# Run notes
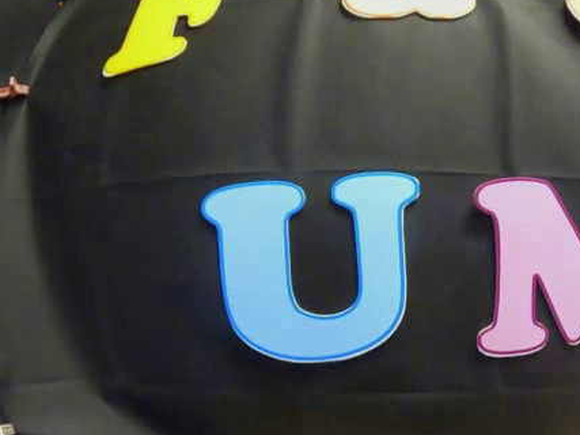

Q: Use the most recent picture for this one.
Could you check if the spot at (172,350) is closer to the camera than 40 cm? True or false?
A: false
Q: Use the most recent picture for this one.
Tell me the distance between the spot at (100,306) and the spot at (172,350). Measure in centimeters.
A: around 17.6 cm
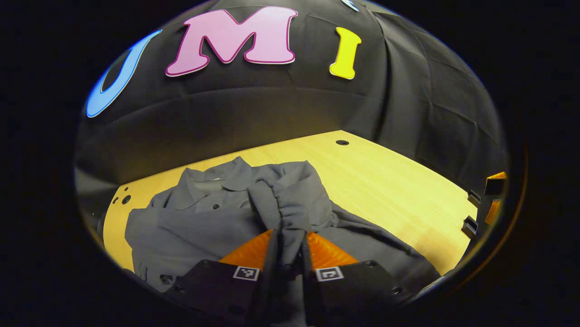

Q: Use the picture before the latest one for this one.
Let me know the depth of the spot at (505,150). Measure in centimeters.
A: around 60.2 cm
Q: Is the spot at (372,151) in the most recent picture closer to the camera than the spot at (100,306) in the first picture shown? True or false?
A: true
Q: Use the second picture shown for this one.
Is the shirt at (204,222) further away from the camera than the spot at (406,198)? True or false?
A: false
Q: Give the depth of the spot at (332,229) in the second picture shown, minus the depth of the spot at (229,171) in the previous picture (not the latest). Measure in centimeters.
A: -50.5 cm
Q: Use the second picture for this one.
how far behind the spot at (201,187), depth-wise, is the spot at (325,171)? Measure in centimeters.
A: around 6.1 cm
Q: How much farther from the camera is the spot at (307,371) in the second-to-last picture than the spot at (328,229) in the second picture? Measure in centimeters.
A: 45.8 cm
